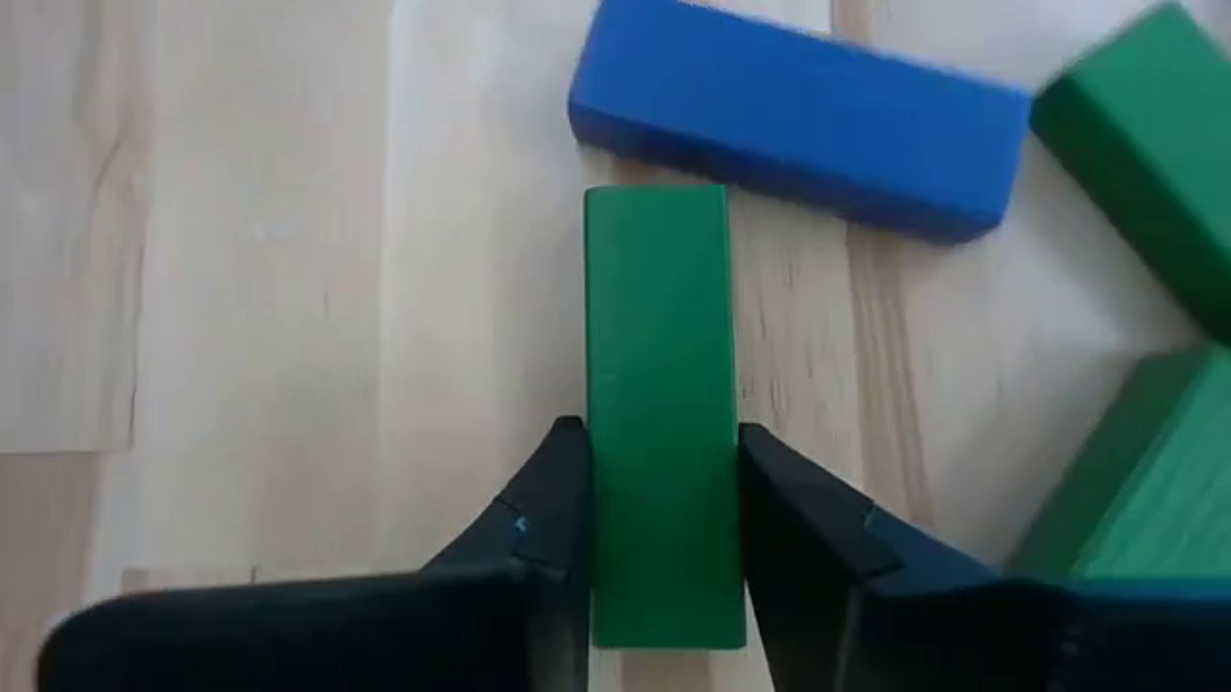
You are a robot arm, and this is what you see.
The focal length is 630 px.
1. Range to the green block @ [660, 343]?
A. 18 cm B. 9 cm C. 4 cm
B
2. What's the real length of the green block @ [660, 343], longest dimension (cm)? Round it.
6 cm
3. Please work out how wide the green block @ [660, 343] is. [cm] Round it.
2 cm
